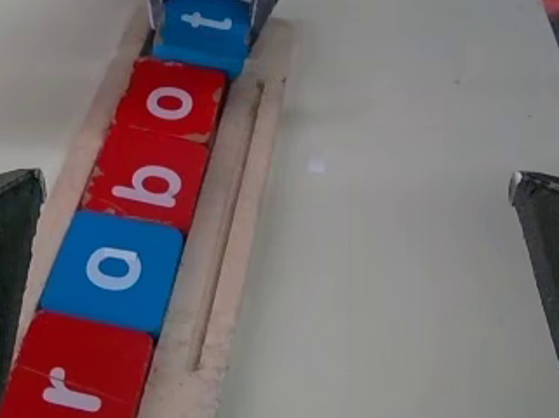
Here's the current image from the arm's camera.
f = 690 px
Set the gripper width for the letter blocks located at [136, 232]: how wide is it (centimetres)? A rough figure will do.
3 cm
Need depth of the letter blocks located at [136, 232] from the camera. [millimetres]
190 mm
